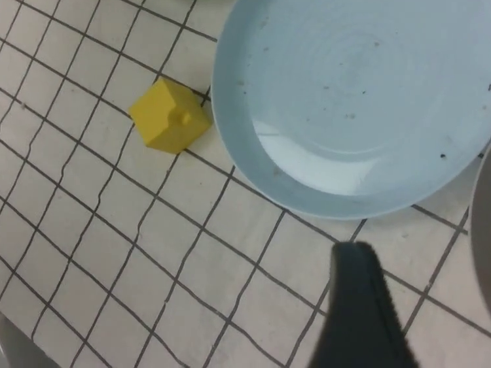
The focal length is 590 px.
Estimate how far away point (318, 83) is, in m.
0.374
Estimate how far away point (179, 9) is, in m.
0.451
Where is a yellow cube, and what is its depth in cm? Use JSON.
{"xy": [172, 121], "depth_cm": 39.2}
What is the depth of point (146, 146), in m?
0.397
